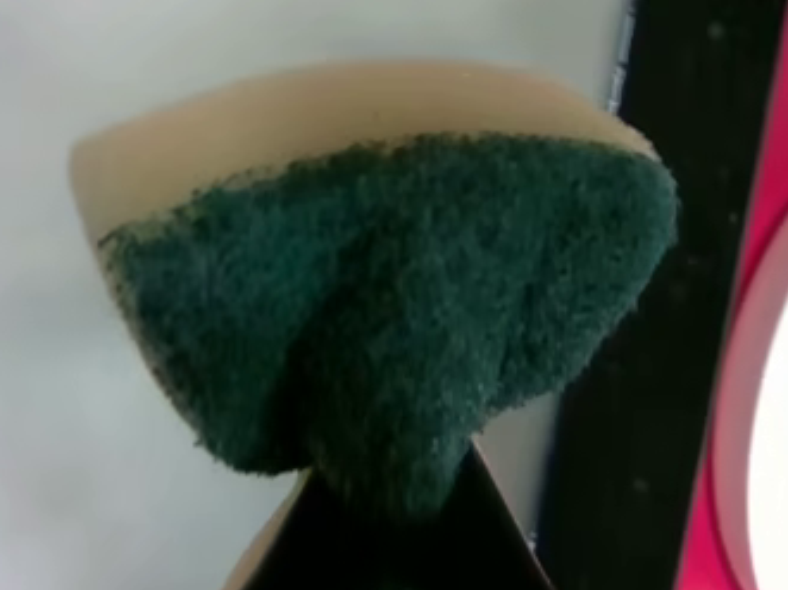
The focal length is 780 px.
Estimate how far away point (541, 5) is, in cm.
17.3
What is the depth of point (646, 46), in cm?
17.8
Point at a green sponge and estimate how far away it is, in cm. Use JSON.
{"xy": [384, 289], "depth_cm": 7.3}
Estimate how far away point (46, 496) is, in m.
0.139
